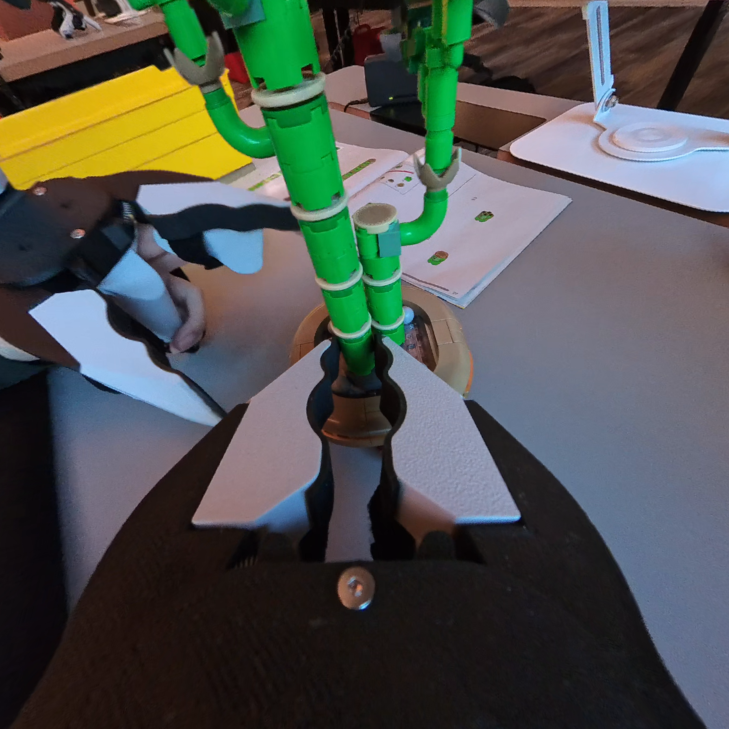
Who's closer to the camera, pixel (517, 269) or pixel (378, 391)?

pixel (378, 391)

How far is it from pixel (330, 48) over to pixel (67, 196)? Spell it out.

three thousand five hundred twelve millimetres

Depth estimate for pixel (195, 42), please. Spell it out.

sixty-eight millimetres

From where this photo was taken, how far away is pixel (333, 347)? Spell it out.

one hundred twenty-seven millimetres

